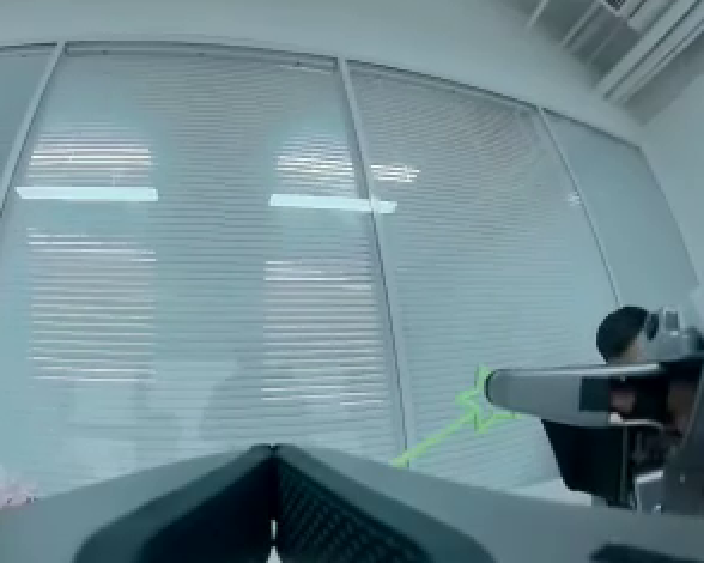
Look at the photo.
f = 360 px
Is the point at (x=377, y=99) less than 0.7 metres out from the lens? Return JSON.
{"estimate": false}
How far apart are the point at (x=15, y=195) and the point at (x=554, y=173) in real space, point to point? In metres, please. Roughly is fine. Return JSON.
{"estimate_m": 2.0}
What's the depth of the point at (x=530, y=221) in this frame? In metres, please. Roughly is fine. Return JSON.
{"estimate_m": 1.3}
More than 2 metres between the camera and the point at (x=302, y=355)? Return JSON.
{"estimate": false}
